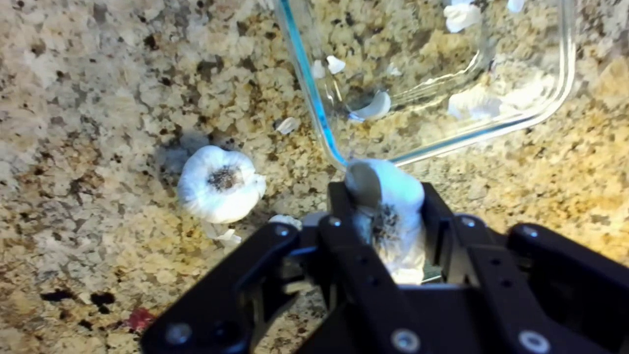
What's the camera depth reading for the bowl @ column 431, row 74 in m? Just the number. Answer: 0.281
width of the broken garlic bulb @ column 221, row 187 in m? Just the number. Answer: 0.060
